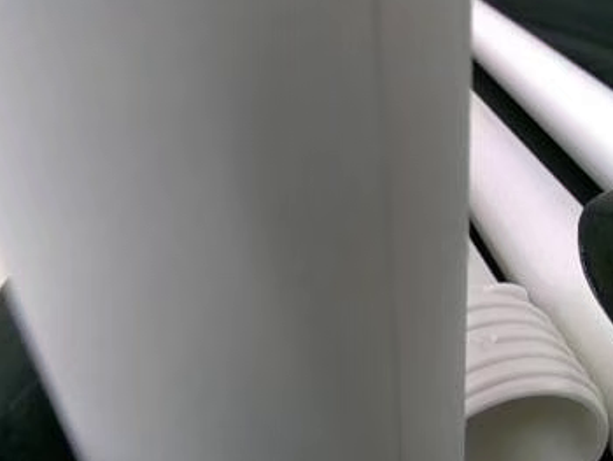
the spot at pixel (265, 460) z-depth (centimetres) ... 6.1
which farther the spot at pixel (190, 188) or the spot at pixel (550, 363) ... spot at pixel (550, 363)
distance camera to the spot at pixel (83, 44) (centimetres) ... 4.9
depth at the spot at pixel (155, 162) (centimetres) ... 5.2
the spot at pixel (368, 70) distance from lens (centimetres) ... 5.0
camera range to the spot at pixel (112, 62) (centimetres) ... 4.9
